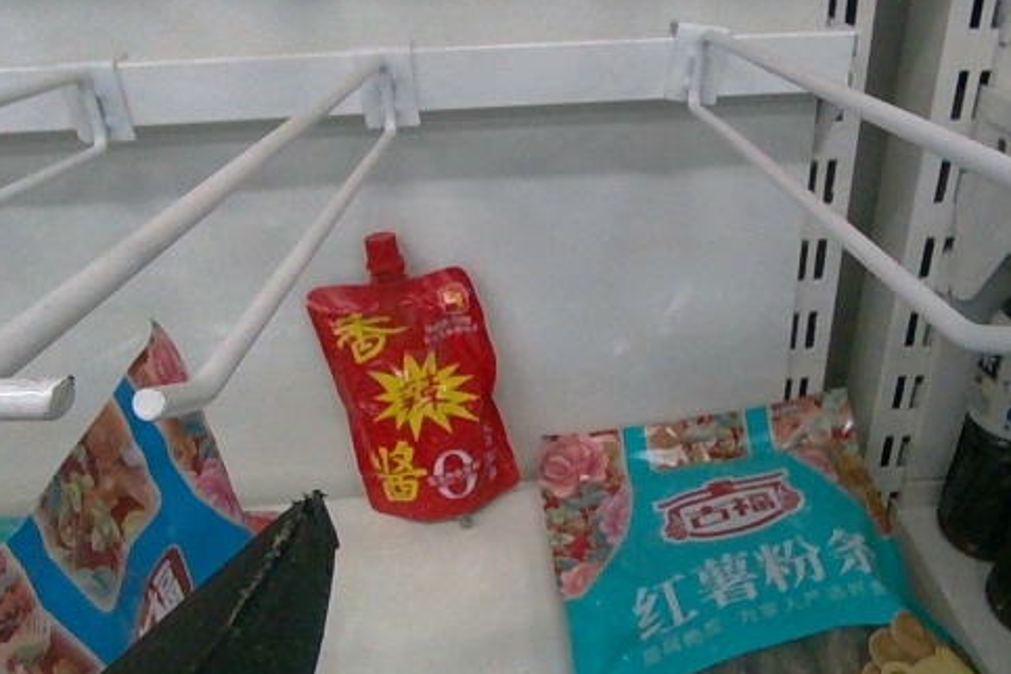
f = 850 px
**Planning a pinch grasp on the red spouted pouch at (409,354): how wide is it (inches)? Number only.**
3.6

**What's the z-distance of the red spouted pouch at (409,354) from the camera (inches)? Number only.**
18.9

